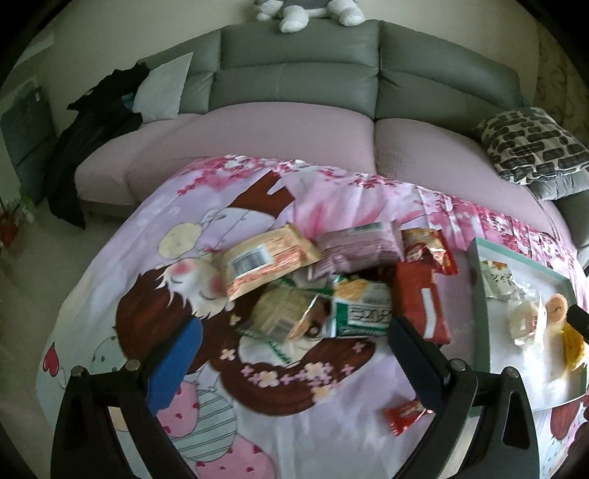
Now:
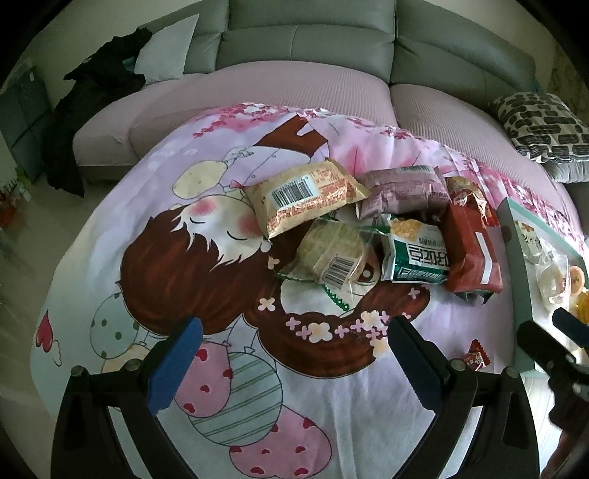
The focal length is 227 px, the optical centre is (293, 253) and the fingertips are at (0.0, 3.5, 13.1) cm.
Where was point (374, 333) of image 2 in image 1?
[317, 382]
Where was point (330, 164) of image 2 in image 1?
[286, 230]
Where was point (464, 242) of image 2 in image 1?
[405, 302]
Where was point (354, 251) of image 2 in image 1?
[297, 314]
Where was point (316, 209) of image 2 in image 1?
[270, 274]
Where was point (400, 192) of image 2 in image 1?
[350, 253]
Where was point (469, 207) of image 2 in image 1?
[421, 262]
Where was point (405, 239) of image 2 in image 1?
[348, 300]
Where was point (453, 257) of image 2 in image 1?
[396, 315]
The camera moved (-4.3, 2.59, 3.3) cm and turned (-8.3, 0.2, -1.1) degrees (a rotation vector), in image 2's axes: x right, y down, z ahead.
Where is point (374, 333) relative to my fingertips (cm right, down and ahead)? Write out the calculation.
Same point in image 1: (317, 382)
Lens distortion: too large to triangulate
Depth ≈ 15.4 cm
Right of the camera ≈ 6.1 cm
Down from the camera ≈ 5.9 cm
Offset = (right, down, depth) - fingertips = (6.1, 5.9, 15.4) - (0.0, 3.5, 13.1) = (6.1, 2.4, 2.3) cm
Is that point where the fingertips would close? no
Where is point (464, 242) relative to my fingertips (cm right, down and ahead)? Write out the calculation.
Same point in image 1: (405, 302)
Lens distortion: too large to triangulate
Depth ≈ 14.1 cm
Right of the camera ≈ 13.5 cm
Down from the camera ≈ -0.9 cm
Offset = (right, down, depth) - fingertips = (13.5, -0.9, 14.1) - (0.0, 3.5, 13.1) = (13.5, -4.4, 1.0) cm
Is that point where the fingertips would close? no
